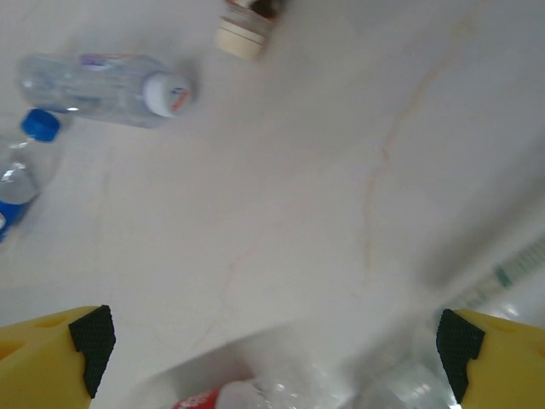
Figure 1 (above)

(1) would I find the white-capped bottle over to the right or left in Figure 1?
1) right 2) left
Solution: 2)
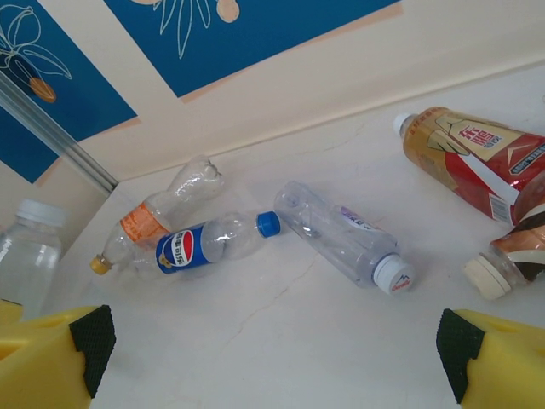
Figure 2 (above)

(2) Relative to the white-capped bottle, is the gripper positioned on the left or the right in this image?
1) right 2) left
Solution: 2)
